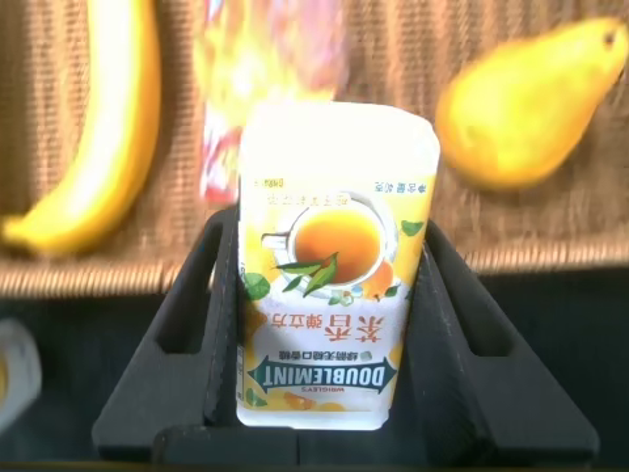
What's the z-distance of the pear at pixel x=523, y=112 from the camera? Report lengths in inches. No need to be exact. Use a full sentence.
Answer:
From the lens, the pear at pixel x=523, y=112 is about 8 inches away.
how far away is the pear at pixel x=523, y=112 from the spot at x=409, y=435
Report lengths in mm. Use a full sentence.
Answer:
The estimated distance from the pear at pixel x=523, y=112 to the spot at x=409, y=435 is 185 millimeters.
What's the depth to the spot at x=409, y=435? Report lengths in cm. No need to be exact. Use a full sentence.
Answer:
Measured from the camera, the spot at x=409, y=435 is 25 centimeters away.
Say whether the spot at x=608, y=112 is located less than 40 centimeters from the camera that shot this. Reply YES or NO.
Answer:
YES
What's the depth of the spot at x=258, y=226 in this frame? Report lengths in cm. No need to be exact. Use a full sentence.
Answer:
The distance from the camera to the spot at x=258, y=226 is 9 centimeters.
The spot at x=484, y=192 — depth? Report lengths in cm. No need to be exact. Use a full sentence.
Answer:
The depth of the spot at x=484, y=192 is 25 centimeters.
